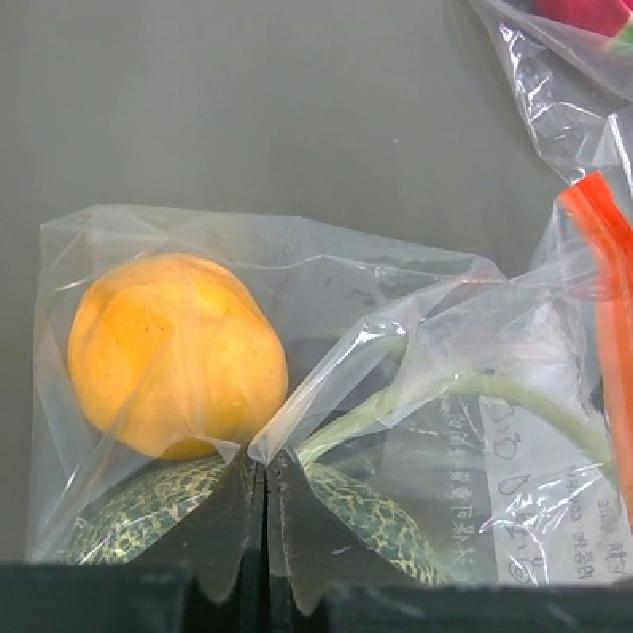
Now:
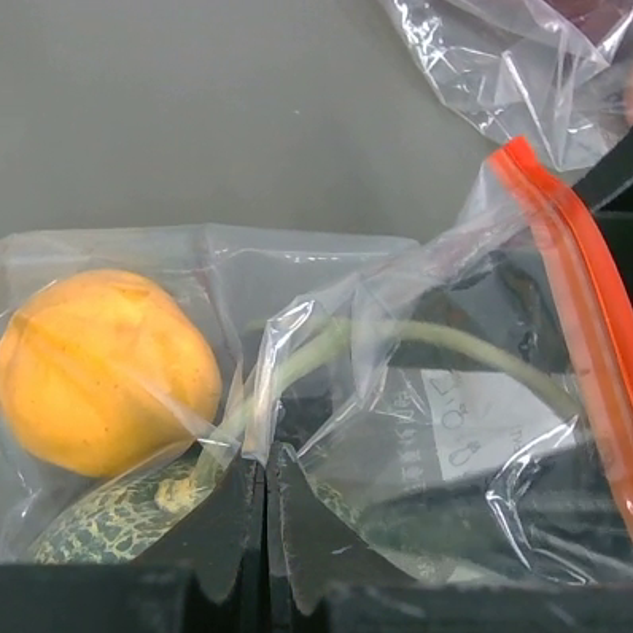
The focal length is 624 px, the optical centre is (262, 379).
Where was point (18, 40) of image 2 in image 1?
[144, 32]
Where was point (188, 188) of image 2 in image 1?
[282, 198]
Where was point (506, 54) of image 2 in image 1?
[612, 117]
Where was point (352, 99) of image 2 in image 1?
[452, 137]
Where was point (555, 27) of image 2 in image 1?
out of view
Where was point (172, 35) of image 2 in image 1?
[290, 49]
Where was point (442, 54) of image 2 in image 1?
[548, 108]
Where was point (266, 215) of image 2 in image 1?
[353, 237]
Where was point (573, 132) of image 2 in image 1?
out of view
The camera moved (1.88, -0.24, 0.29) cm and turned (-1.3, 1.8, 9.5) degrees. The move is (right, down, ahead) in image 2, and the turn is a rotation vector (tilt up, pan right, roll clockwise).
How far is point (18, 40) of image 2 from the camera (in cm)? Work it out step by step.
Match in image 1: (144, 32)
Lens distortion: small
With the camera's turn undone = (144, 32) rotated by (1.3, -1.8, -9.5) degrees = (64, 37)
Shift in x = 64 - 18 = 46 px
Pixels from centre = 64 - 262 = -198 px
Depth = (focal length * move right - pixels from centre * move ahead) / shift = (624 * 1.88 - (-198) * 0.29) / 46 = (1173.12 - (-57.42)) / 46 = 1230.54 / 46 = 26.8 cm
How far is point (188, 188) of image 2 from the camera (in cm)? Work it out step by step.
Match in image 1: (282, 198)
Lens distortion: small
With the camera's turn undone = (282, 198) rotated by (1.3, -1.8, -9.5) degrees = (231, 183)
Shift in x = 231 - 188 = 43 px
Pixels from centre = 231 - 262 = -31 px
Depth = (focal length * move right - pixels from centre * move ahead) / shift = (624 * 1.88 - (-31) * 0.29) / 43 = (1173.12 - (-8.99)) / 43 = 1182.11 / 43 = 27.5 cm
